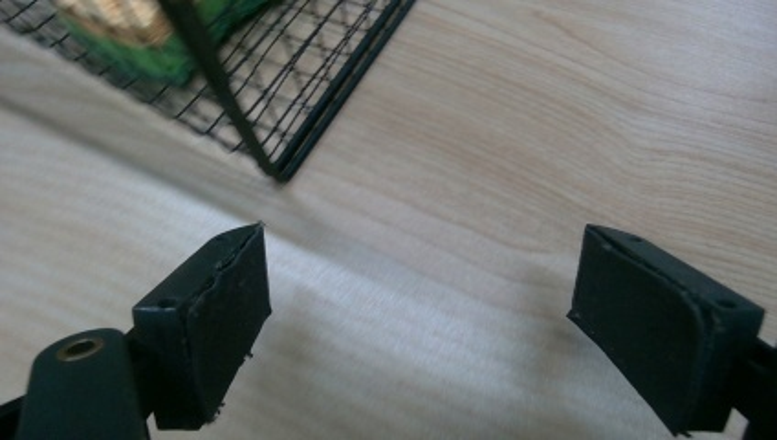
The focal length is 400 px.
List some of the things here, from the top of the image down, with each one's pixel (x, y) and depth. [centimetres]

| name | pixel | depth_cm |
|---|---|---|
| green and beige object | [136, 37] | 12.4 |
| black wire basket | [262, 79] | 14.6 |

